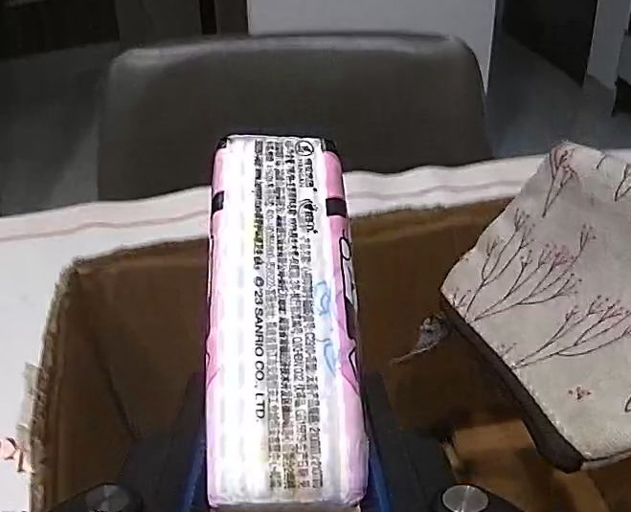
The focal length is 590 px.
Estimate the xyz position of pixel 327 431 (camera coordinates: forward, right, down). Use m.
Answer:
(0.083, 0.002, 0.025)

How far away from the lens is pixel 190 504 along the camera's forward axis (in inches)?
3.06

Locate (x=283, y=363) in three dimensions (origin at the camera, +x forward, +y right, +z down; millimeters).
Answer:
(86, -5, 16)

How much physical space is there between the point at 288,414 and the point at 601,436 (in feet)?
0.304

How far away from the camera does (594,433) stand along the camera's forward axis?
13.2 cm

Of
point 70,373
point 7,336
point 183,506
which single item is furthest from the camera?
point 7,336

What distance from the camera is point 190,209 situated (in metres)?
0.486

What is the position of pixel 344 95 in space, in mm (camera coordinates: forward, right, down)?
(529, 27, -148)

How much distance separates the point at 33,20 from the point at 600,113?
2898 mm

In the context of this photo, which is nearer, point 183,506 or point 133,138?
point 183,506

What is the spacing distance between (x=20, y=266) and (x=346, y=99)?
32.1 centimetres

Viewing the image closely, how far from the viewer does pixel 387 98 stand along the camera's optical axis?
53.1 cm

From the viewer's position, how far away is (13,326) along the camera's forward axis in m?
0.374

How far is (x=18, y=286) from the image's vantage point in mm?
407

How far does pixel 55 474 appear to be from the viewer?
0.131m

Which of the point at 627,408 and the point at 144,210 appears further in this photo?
the point at 144,210

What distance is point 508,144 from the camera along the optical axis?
211.3cm

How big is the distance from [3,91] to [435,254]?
2887 mm

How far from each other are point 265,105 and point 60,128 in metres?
1.949

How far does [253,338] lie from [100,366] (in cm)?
13.8

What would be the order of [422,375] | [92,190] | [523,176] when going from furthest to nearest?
[92,190] → [523,176] → [422,375]

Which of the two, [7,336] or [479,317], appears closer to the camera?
[479,317]

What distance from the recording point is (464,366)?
27.3 centimetres
